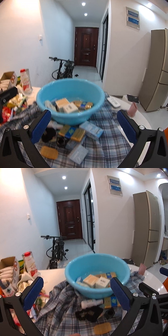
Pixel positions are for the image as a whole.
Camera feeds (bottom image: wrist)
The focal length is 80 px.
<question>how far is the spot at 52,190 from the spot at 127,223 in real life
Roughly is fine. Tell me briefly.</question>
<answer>Roughly 2.9 m in a straight line.</answer>
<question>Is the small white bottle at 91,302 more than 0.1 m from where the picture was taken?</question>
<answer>Yes</answer>
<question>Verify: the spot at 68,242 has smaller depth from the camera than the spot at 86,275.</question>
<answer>No</answer>
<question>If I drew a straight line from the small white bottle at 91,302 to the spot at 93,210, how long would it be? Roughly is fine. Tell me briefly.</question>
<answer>Just about 2.5 m.</answer>
